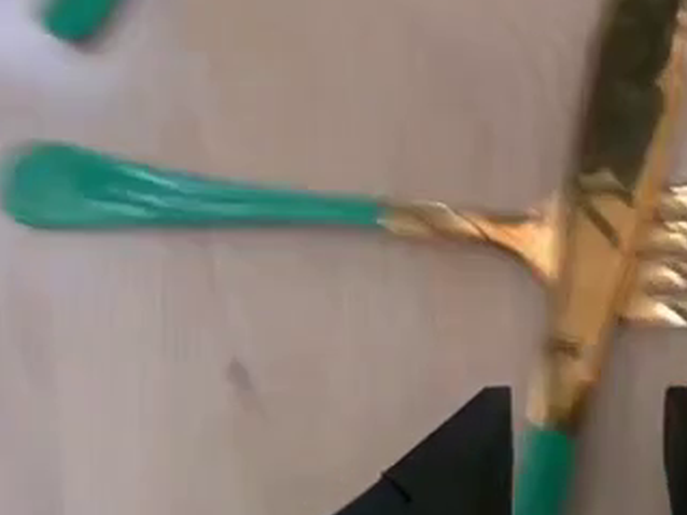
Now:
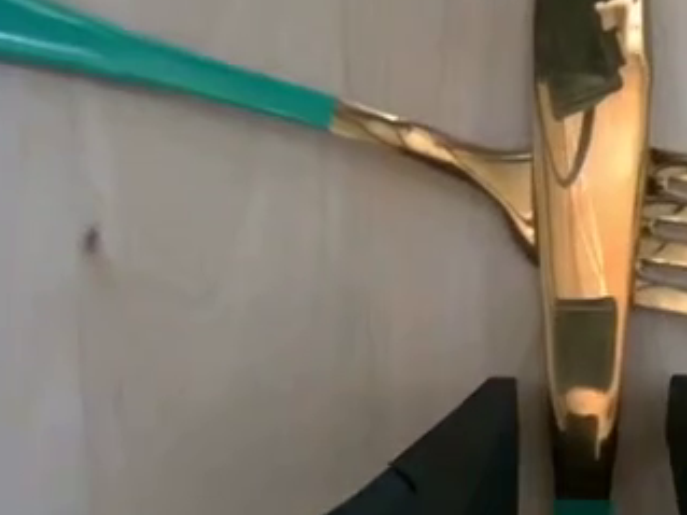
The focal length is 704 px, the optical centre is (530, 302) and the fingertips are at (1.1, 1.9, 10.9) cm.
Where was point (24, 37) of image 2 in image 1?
[167, 209]
